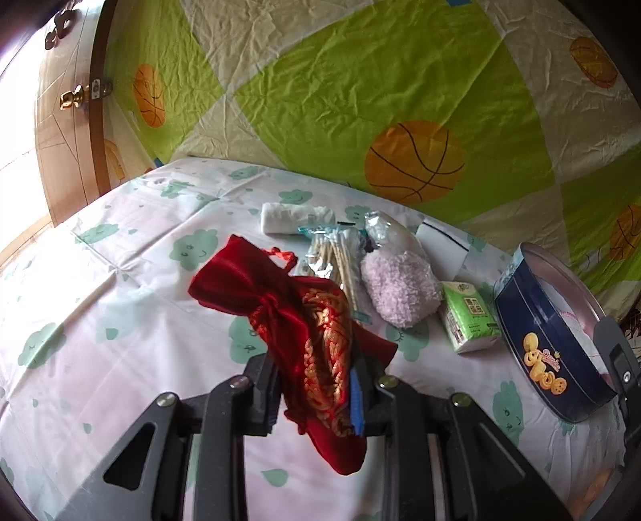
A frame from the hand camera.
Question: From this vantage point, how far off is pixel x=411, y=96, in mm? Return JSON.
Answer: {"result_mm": 245}

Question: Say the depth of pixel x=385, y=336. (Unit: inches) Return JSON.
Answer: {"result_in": 7.2}

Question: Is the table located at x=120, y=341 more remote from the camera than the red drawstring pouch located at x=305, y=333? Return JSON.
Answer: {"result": true}

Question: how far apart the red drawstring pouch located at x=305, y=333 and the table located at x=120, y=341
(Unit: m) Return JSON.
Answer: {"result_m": 0.146}

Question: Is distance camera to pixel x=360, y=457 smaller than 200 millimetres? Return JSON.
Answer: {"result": true}

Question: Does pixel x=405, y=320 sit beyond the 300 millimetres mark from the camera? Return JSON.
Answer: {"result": false}

